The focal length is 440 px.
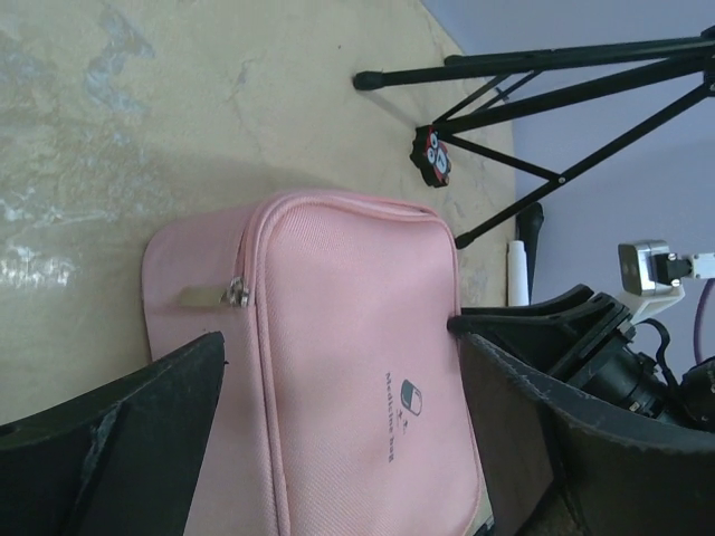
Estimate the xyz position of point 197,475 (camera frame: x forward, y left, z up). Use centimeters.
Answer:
(12.2, 4.7, -5.8)

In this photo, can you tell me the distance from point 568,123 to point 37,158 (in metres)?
0.858

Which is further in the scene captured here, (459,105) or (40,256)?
(459,105)

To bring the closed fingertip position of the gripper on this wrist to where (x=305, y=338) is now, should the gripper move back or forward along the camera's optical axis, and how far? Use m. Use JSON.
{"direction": "forward", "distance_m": 0.056}

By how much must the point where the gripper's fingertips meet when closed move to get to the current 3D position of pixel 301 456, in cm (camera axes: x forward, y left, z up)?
(4.6, 2.0, -5.8)

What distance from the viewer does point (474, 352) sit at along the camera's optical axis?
0.129m

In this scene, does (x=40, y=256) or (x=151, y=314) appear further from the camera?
(x=151, y=314)

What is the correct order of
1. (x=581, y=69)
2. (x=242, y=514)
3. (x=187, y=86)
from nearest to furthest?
(x=242, y=514), (x=187, y=86), (x=581, y=69)

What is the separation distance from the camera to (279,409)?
18.9 centimetres

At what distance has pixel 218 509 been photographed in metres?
0.196

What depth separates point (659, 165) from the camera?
2.424 feet

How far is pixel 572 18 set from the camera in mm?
644

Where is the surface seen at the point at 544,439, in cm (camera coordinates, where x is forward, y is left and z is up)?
(8.0, -3.3, -3.1)

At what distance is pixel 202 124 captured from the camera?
277 millimetres

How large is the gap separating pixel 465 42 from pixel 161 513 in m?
0.736

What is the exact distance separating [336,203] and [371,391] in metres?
0.105

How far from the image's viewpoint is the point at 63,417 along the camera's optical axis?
80 millimetres

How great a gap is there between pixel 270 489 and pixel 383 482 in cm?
8.1

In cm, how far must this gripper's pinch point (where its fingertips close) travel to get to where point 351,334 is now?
8.4

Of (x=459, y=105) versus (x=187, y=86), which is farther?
(x=459, y=105)

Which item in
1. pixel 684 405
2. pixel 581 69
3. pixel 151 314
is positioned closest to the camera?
pixel 151 314

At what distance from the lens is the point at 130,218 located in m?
0.235

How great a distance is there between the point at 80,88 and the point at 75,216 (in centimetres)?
6.6

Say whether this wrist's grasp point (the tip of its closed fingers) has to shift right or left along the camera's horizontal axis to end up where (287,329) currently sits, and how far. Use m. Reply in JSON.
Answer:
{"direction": "left", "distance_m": 0.026}

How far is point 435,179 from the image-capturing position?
0.522 m

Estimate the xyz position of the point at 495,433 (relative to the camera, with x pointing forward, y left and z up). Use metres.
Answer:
(0.110, -0.033, -0.041)

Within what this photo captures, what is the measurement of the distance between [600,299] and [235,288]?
265 millimetres
